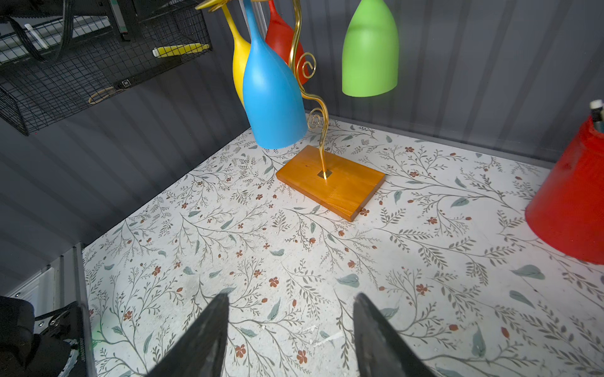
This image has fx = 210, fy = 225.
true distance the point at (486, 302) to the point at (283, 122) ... 330mm.
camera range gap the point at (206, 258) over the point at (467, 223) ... 85mm.
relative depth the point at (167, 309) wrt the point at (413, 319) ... 95mm.
